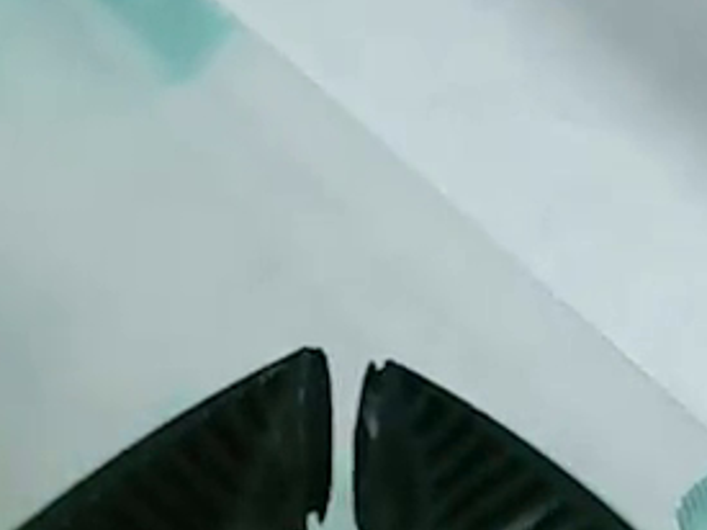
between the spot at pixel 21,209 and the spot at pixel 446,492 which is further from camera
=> The spot at pixel 21,209
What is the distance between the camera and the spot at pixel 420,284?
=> Approximately 0.272 m
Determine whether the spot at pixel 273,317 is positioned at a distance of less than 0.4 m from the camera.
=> Yes
